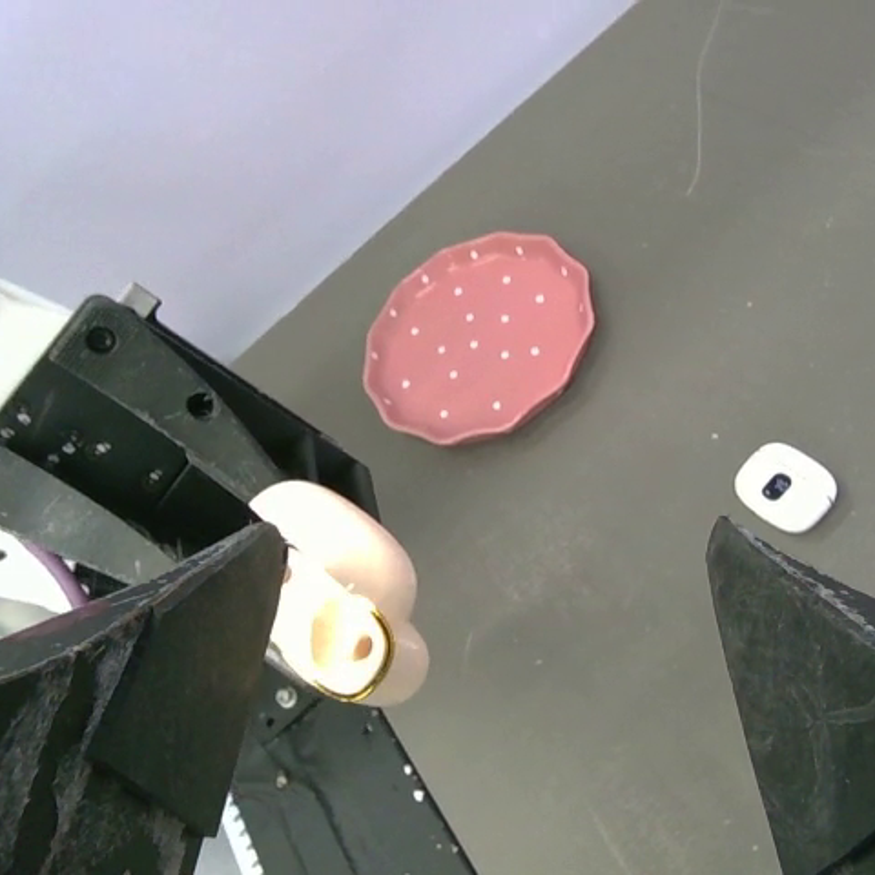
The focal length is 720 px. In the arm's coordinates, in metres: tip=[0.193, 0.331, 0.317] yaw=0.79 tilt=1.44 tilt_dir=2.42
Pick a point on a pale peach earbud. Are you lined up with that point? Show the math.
Pale peach earbud: pixel (345, 637)
Going straight down, the gripper lands at: (696, 753)
Error right in the picture ~ -0.043 m
Error up in the picture ~ -0.012 m, ignoring height (the point only appears above the landing spot because of the viewpoint)
Picture right, in the arm's axes = (cos(yaw), sin(yaw)) = (cos(0.79), sin(0.79)) = (0.704, 0.710)
Picture up, in the arm's axes = (-sin(yaw), cos(yaw)) = (-0.710, 0.704)
Move = error right * picture right + error up * picture up = -0.043 * (0.704, 0.710) + (-0.012) * (-0.710, 0.704) = (-0.022, -0.039) m
Target = tip + move = (0.193, 0.331) + (-0.022, -0.039) = (0.171, 0.292) m
Length of the move = sqrt((-0.022)**2 + (-0.039)**2) = 0.045 m
Lined up (within 0.02 m)? 0.045 >= 0.02, so no
